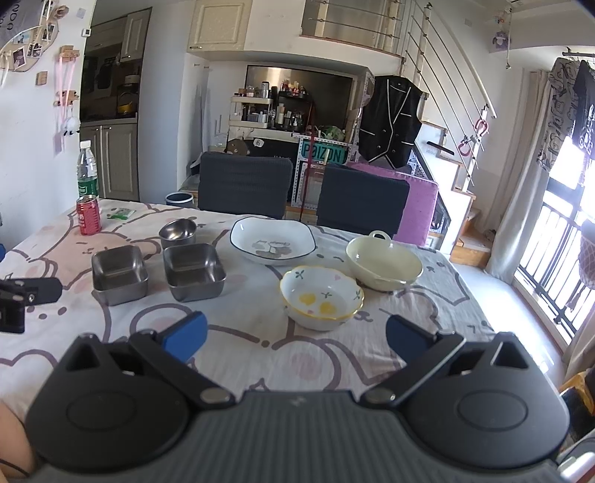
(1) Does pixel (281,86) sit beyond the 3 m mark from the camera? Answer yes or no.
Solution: no
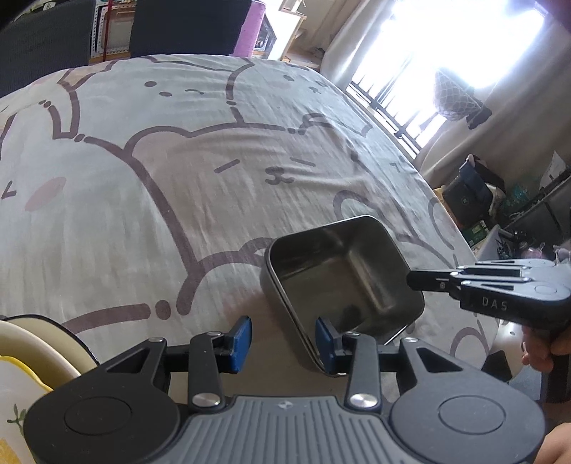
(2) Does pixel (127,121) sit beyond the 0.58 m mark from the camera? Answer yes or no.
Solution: no
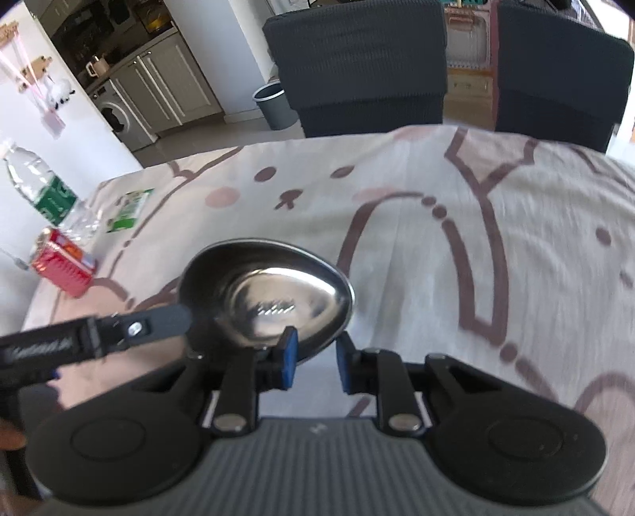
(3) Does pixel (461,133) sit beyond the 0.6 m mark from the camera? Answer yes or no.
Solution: no
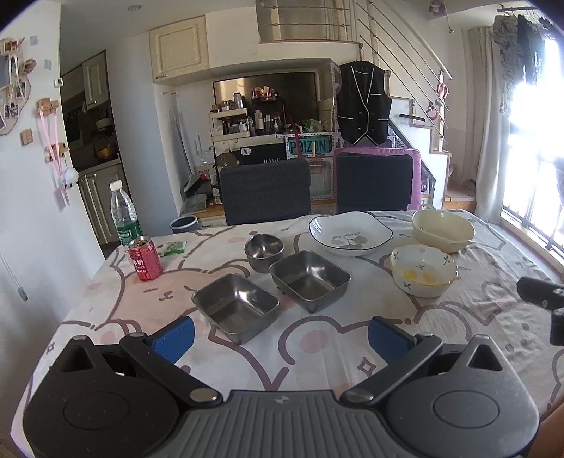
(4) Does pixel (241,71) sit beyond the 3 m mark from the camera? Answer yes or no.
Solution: no
